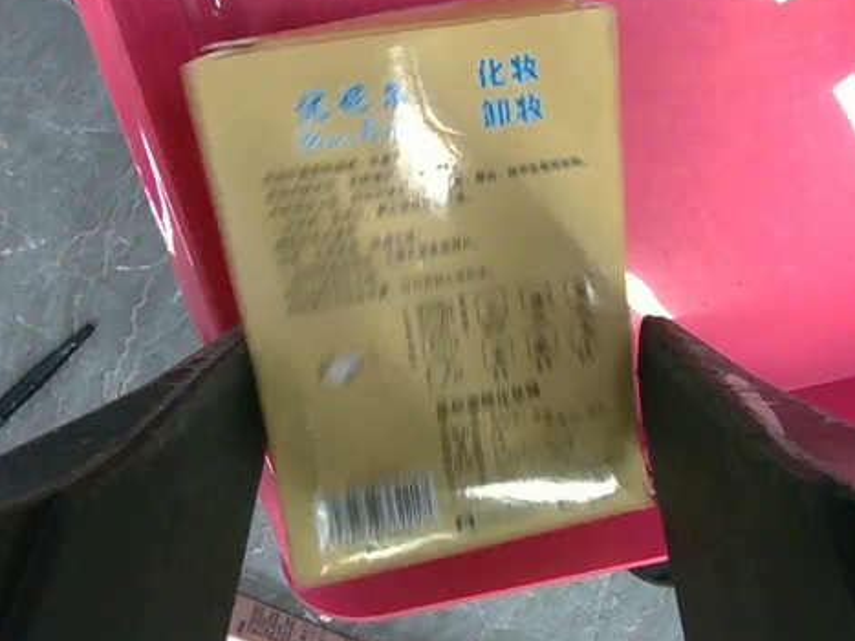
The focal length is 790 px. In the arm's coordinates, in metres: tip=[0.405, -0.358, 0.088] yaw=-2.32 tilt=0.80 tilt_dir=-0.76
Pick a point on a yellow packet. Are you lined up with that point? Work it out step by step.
Yellow packet: pixel (427, 237)
Going straight down, the gripper lands at: (454, 337)
Gap right in the image ≈ -0.004 m
Gap up in the image ≈ 0.021 m
Image right, in the arm's axes = (cos(yaw), sin(yaw)) = (cos(-2.32), sin(-2.32)) = (-0.681, -0.732)
Image up, in the arm's axes = (-sin(yaw), cos(yaw)) = (0.732, -0.681)
Move = gap right × image right + gap up × image up = -0.004 × (-0.681, -0.732) + 0.021 × (0.732, -0.681) = (0.018, -0.011) m
Goal = tip + move = (0.405, -0.358) + (0.018, -0.011) = (0.423, -0.369) m
Distance to move = √(0.018² + (-0.011)²) = 0.021 m
Lined up (within 0.02 m)? 0.021 ≥ 0.02, so no
